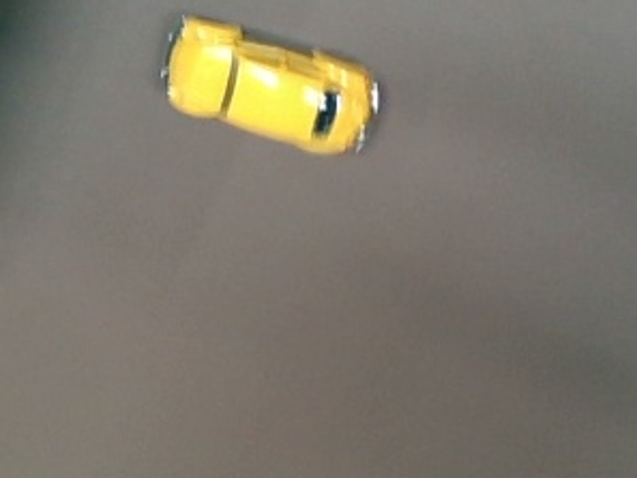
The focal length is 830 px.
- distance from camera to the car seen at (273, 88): 40.6cm
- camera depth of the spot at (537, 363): 48.4cm
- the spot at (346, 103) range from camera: 41.4cm
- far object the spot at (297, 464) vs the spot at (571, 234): The spot at (297, 464)
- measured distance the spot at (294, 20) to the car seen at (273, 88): 4.7cm
